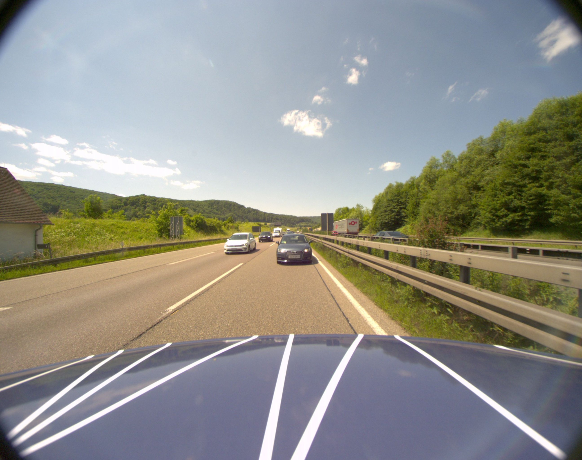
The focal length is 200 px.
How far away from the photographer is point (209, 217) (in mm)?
44305

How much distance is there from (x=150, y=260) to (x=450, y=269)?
1603 cm

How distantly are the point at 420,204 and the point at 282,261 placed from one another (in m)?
42.6

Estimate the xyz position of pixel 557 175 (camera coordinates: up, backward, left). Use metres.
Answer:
(5.04, -18.04, -23.46)

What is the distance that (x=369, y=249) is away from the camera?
652 cm

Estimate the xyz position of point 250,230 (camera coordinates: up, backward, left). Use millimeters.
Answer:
(657, -77856, 15885)

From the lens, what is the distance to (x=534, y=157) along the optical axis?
20688 mm

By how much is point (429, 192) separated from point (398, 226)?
14.2m

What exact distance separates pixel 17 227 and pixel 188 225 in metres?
24.8

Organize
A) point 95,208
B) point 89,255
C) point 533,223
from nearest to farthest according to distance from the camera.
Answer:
point 89,255
point 533,223
point 95,208

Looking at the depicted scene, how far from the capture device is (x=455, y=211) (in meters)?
29.5

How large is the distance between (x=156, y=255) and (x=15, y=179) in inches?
460

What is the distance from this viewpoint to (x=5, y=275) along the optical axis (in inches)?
323

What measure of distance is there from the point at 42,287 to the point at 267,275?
790 centimetres

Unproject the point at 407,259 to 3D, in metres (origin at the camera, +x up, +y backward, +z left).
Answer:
(-0.57, -4.28, -2.42)

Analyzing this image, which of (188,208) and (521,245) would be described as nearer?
(521,245)

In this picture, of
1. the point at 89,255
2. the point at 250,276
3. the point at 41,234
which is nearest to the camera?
the point at 250,276

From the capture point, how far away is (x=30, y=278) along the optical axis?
8.74 meters

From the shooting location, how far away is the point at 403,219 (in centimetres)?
4949

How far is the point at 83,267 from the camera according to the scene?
11012mm

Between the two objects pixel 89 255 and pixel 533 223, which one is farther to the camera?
pixel 533 223

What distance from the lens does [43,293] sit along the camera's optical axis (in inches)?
249

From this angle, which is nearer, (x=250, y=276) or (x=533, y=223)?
(x=250, y=276)
